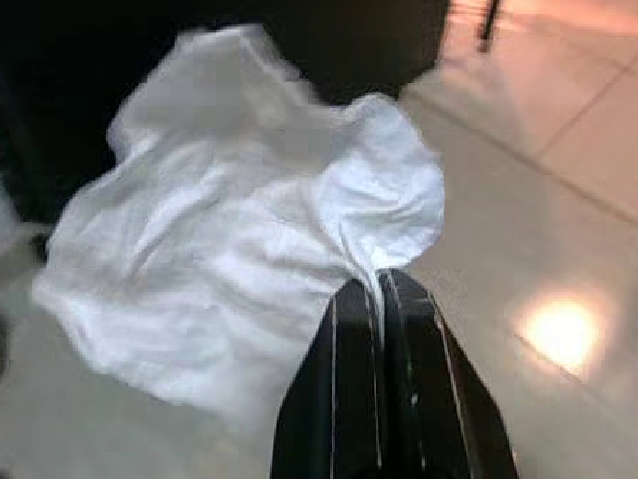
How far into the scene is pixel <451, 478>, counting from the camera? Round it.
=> From the lens, pixel <451, 478> is about 7 centimetres away.
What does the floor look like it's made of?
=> Glossy tiles
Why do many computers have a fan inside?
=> A fan moves air through the computer to keep its parts from overheating.
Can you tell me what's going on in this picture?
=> A black two-fingered gripper is pinching a piece of crumpled white material above a shiny tiled floor.
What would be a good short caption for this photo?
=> Gripper holding something white and crumpled
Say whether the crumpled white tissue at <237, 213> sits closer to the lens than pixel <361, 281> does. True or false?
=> False
